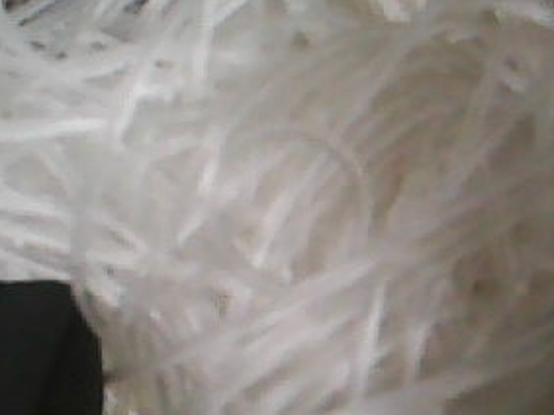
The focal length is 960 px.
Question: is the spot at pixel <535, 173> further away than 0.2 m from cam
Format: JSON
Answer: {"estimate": false}

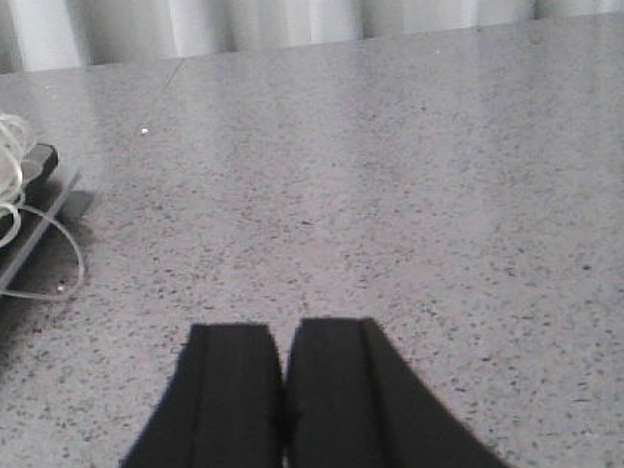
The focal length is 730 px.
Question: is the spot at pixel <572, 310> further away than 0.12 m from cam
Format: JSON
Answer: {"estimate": true}

